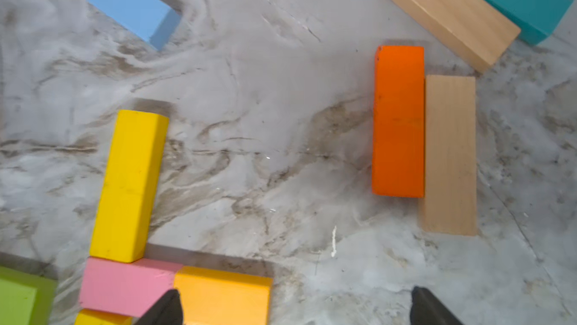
* **in-hand camera vertical offset from the gripper's centerline to the orange block:** Up 18 mm.
* **the orange block horizontal offset from tool tip:** Right 61 mm.
* **the orange block distance from lens:** 179 mm.
